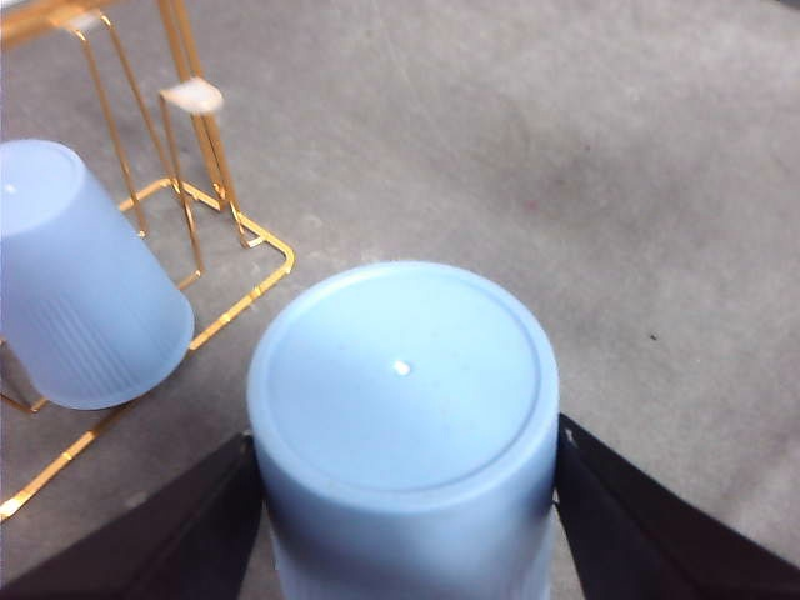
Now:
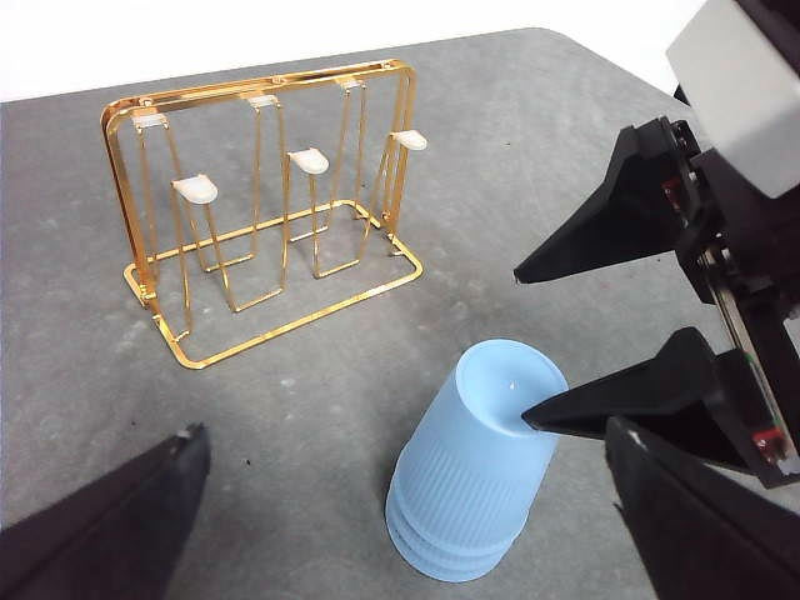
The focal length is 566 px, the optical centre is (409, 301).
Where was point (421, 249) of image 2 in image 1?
[286, 225]
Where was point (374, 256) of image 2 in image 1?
[223, 256]
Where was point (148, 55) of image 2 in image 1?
out of view
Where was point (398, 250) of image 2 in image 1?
[255, 237]
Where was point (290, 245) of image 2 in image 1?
hidden
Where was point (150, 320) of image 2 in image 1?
out of view
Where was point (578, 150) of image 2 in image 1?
[457, 21]
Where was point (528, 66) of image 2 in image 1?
out of view
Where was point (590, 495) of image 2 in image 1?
hidden
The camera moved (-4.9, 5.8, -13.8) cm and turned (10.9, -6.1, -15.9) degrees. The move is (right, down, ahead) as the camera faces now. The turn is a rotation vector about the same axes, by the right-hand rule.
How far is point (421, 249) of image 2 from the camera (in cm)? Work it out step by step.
In image 1: (286, 225)
Lens distortion: small
With the camera's turn undone = (286, 225) rotated by (-10.9, 6.1, 15.9) degrees = (358, 311)
Disparity in x = 358 - 421 = -63 px
Pixels from centre = 358 - 409 = -51 px
Depth = (focal length · move right - pixels from centre · move ahead) / disparity = (566 · (-4.9) - (-51) · (-13.8)) / (-63) = (-2773.4 - 703.8) / (-63) = -3477.2 / (-63) = 55.2 cm
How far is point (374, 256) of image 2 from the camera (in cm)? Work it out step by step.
In image 1: (223, 256)
Lens distortion: small
With the camera's turn undone = (223, 256) rotated by (-10.9, 6.1, 15.9) degrees = (292, 323)
Disparity in x = 292 - 374 = -82 px
Pixels from centre = 292 - 409 = -117 px
Depth = (focal length · move right - pixels from centre · move ahead) / disparity = (566 · (-4.9) - (-117) · (-13.8)) / (-82) = (-2773.4 - 1614.6) / (-82) = -4388 / (-82) = 53.5 cm
